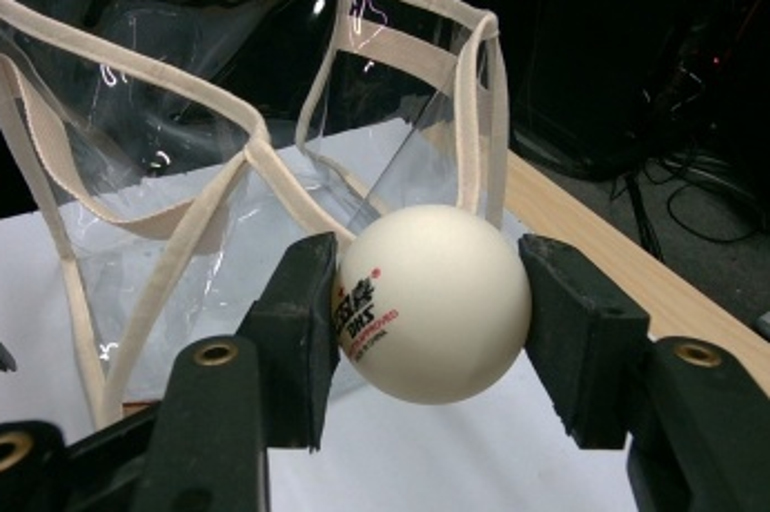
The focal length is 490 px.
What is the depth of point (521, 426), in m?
0.295
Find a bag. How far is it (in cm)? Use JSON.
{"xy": [234, 114], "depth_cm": 20.8}
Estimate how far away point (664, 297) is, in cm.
40.3
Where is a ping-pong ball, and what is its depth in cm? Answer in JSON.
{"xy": [430, 301], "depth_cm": 8.4}
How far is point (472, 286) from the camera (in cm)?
8.5
